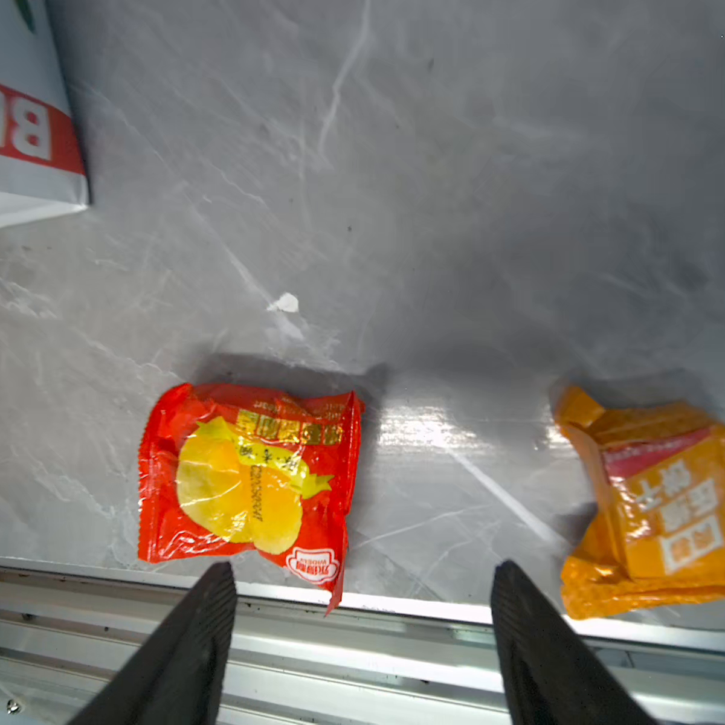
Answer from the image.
(1) To keep clear of the red packet at pixel [248, 478], should the operator jog the gripper to the right or left, as seen in the camera image? Return JSON.
Solution: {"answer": "right"}
(2) Should the gripper head right in the camera's view if it wants to get sideways closer to the orange packet at pixel [667, 508]? Return JSON.
Solution: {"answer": "yes"}
(3) If I put my fingers on the right side of the metal rail at pixel [423, 653], from the camera's view, are they between the metal rail at pixel [423, 653] and the orange packet at pixel [667, 508]? Return JSON.
Solution: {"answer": "yes"}
(4) Suppose you trimmed away the right half of the picture. Would most of the red packet at pixel [248, 478] remain? Return JSON.
Solution: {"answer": "yes"}
